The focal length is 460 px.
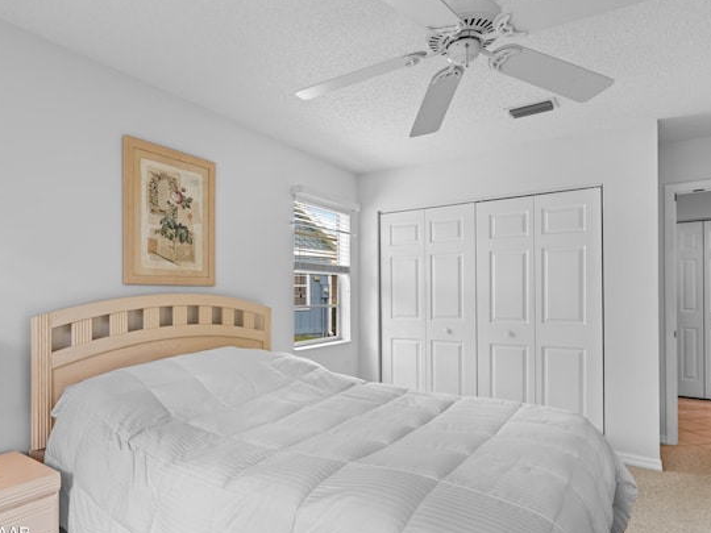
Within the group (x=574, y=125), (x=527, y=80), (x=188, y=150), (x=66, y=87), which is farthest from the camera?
(x=574, y=125)

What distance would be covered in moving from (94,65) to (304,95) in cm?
128

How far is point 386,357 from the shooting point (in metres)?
4.69

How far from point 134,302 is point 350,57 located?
1755mm

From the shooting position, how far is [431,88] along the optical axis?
6.49ft

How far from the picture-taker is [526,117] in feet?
11.0

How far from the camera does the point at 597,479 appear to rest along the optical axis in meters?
1.67

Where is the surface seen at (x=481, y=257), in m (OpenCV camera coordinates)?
(1.12, -0.08, 4.18)

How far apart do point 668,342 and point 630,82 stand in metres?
2.31

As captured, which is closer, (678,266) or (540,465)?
(540,465)

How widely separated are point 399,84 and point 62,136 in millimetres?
1844

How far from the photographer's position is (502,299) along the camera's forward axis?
4056mm

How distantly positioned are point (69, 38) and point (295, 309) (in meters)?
2.44

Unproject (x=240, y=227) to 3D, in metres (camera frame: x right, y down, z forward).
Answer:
(-0.84, -0.29, 3.35)

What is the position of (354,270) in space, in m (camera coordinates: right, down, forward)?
(-0.01, 0.04, 4.77)

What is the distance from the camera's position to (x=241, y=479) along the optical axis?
4.83 ft

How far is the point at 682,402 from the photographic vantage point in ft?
17.9

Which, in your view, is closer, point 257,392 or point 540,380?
point 257,392

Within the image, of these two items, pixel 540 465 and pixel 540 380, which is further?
pixel 540 380

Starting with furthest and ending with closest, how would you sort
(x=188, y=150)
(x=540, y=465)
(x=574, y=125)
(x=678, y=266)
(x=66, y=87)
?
(x=678, y=266) → (x=574, y=125) → (x=188, y=150) → (x=66, y=87) → (x=540, y=465)

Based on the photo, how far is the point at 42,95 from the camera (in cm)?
220

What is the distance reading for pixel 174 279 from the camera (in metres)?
2.80

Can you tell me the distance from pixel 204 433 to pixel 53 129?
1.66 m
